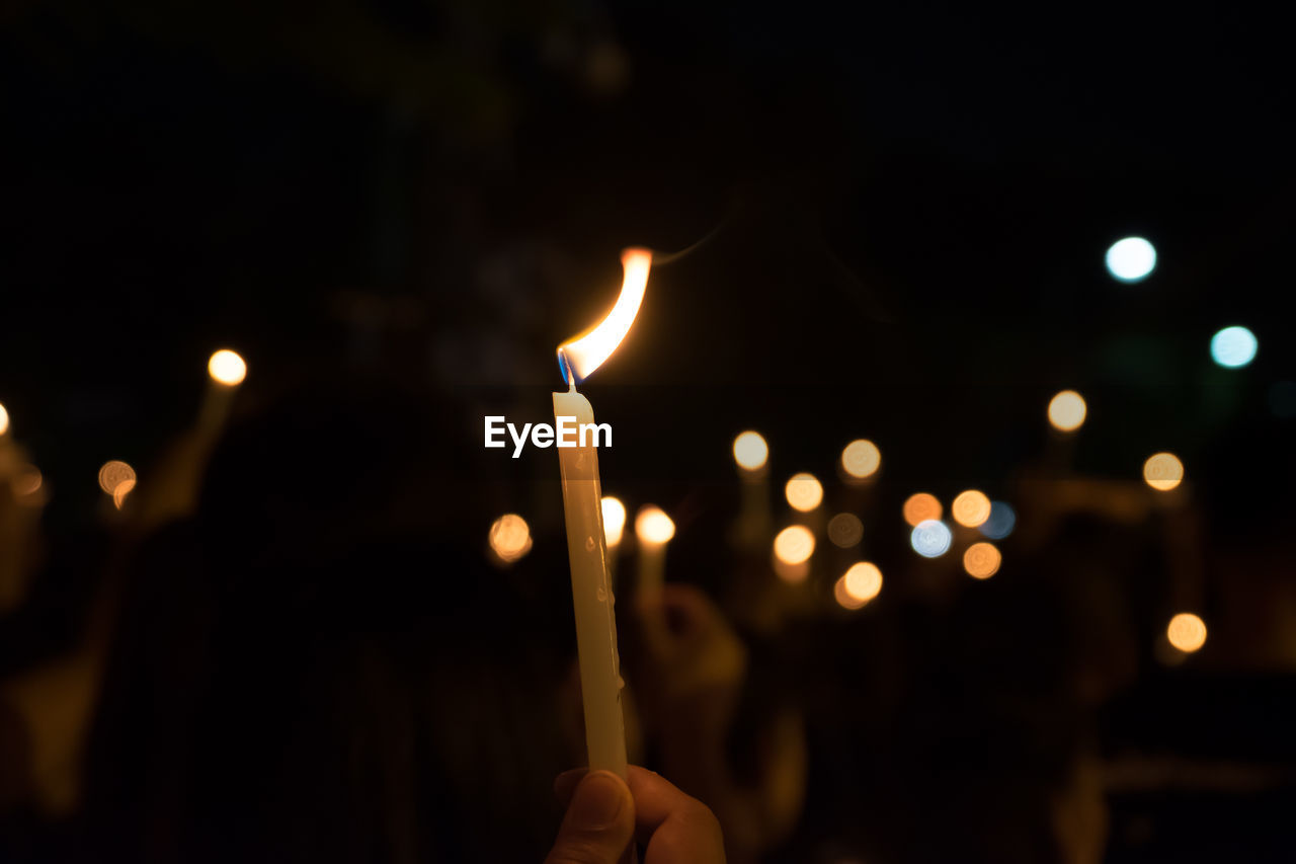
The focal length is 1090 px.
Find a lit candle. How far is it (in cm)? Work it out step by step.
Position in the image: (592, 530)
Endpoints: (592, 767), (628, 249)
Span in pixels = √((628 − 592)² + (767 − 249)²) = 519 px
Actual span ≈ 13.3 cm
Depth = focal length × actual span / span in pixels = 1090 × 13.3 / 519 = 27.9 cm
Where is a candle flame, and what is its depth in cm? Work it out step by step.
Position in the image: (611, 324)
Endpoints: (569, 383), (651, 253)
Span in pixels = √((651 − 569)² + (383 − 253)²) = 154 px
Actual span ≈ 4.3 cm
Depth = focal length × actual span / span in pixels = 1090 × 4.3 / 154 = 30.4 cm
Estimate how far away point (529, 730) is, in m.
0.466
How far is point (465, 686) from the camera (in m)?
0.457
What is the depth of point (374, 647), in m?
0.456
